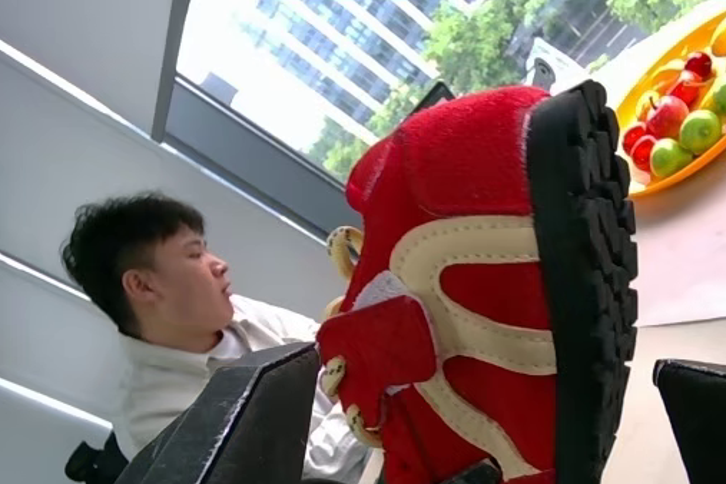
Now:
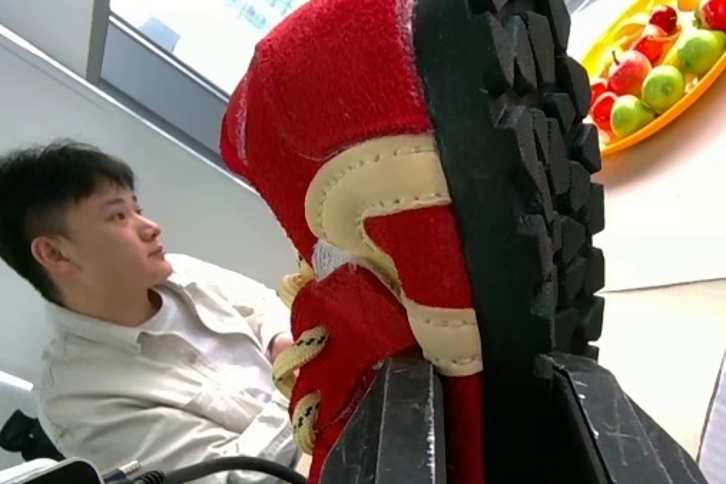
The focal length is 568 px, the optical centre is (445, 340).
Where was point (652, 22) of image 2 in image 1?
[687, 67]
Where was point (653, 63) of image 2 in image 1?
[690, 107]
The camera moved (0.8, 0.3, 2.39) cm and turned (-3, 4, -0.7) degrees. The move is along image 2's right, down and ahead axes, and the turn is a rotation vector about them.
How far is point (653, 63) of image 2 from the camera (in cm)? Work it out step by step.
Same point in image 1: (690, 107)
Lens distortion: small
With the camera's turn undone = (690, 107) rotated by (3, -4, 0.7) degrees = (652, 81)
Shift in y = 81 − 63 = 18 px
Pixels from centre = 81 − 340 = -259 px
Depth = (focal length × move down − pixels from centre × move ahead) ÷ shift = (568 × 0.3 − (-259) × 2.39) ÷ 18 = (170.4 − (-619.01)) ÷ 18 = 789.41 ÷ 18 = 43.9 cm
